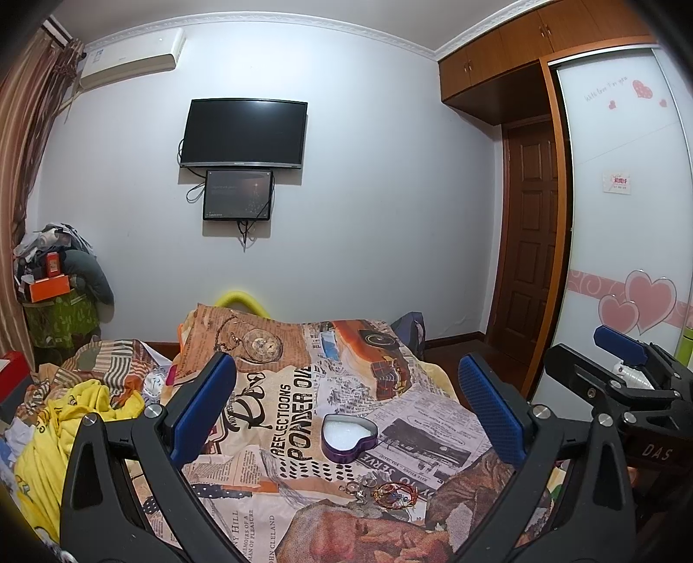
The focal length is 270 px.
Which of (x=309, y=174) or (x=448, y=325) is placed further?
(x=448, y=325)

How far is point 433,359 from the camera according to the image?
1914mm

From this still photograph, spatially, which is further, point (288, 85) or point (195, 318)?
point (288, 85)

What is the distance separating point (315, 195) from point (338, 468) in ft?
4.729

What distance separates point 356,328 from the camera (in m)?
0.983

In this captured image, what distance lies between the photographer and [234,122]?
1.213m

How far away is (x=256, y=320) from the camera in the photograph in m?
0.895

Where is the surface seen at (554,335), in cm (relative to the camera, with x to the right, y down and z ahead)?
(103.3, 28.2, 100.8)

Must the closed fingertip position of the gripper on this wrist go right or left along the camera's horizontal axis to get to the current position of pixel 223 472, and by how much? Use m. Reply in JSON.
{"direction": "left", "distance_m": 0.164}

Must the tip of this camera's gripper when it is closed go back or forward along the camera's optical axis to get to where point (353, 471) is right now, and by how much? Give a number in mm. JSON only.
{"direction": "forward", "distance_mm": 203}

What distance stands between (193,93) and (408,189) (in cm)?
156.5

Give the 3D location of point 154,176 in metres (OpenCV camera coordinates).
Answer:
(-1.128, -0.601, 1.171)

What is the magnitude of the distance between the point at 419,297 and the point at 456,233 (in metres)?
0.580

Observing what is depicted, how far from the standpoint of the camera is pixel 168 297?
52.87 inches

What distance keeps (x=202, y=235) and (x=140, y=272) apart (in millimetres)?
475

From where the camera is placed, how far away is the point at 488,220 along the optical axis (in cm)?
202.6

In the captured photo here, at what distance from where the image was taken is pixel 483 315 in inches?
86.64

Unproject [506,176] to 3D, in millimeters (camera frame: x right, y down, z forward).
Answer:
(1357, -878, 1861)

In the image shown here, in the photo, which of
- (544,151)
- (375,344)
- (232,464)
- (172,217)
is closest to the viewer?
(232,464)

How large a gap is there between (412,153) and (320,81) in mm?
812

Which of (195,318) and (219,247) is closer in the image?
(195,318)

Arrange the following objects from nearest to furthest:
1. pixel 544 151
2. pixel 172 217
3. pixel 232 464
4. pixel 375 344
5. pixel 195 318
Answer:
pixel 232 464 → pixel 195 318 → pixel 375 344 → pixel 172 217 → pixel 544 151

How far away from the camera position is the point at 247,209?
1350mm

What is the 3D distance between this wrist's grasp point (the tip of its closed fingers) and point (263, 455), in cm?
31.5

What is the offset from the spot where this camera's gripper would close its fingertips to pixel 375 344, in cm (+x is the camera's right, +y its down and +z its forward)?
(10.0, 19.1, 77.8)

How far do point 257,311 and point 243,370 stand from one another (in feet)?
3.037

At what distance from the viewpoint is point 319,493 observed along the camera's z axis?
0.868ft
